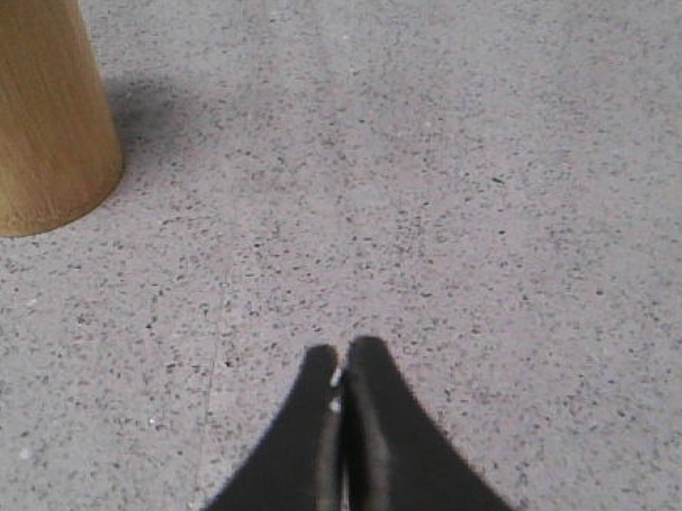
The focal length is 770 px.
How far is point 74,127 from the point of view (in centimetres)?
32.2

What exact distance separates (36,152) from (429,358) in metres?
0.18

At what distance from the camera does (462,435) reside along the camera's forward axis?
276mm

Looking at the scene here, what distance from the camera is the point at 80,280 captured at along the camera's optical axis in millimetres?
326

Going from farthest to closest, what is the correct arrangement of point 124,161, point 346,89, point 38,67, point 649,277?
point 346,89 > point 124,161 > point 649,277 > point 38,67

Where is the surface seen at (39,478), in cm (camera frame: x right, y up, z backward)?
(-10.2, -7.5, -27.0)

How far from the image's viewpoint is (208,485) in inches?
10.48

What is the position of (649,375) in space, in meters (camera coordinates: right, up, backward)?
(0.113, -0.044, -0.289)

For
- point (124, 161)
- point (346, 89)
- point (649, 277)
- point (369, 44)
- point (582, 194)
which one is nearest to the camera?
point (649, 277)

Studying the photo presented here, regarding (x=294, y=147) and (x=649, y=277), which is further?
(x=294, y=147)

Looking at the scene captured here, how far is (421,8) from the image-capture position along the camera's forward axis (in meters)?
0.47

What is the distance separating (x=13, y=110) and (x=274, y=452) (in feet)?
0.84

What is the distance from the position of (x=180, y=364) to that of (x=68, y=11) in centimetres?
14.5

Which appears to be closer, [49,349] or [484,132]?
[49,349]

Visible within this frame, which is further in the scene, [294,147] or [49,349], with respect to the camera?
[294,147]

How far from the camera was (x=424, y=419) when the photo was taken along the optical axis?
0.09 meters

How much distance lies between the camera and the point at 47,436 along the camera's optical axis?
28.0cm

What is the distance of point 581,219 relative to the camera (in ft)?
1.12

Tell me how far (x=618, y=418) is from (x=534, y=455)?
0.04m

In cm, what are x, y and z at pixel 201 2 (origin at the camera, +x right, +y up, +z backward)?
(-8.9, 16.0, -47.8)

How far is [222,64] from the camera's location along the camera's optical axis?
43.0cm

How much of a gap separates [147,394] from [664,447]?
18.2 centimetres

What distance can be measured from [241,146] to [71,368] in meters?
0.14
